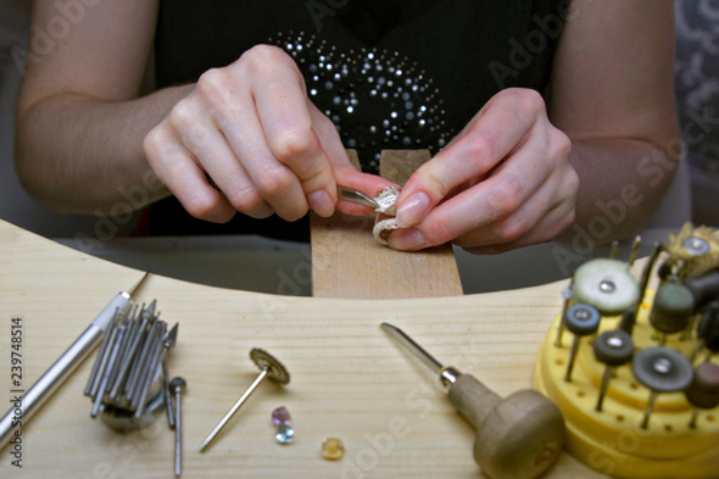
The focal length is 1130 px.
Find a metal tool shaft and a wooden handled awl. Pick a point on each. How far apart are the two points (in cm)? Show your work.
Metal tool shaft: pixel (233, 409), depth ≈ 47.2 cm
Wooden handled awl: pixel (499, 420), depth ≈ 44.0 cm
Offset across the image ≈ 10.7 cm
Depth offset = 47.2 - 44.0 = 3.2 cm
Distance = √(offset across the image² + depth offset²) = √(10.7² + 3.2²) = 11.2 cm
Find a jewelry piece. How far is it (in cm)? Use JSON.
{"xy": [387, 210], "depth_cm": 57.3}
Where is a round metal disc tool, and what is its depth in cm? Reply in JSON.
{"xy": [606, 285], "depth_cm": 45.6}
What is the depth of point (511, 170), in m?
0.587
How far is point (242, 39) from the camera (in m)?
0.771
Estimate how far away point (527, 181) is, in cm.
59.1
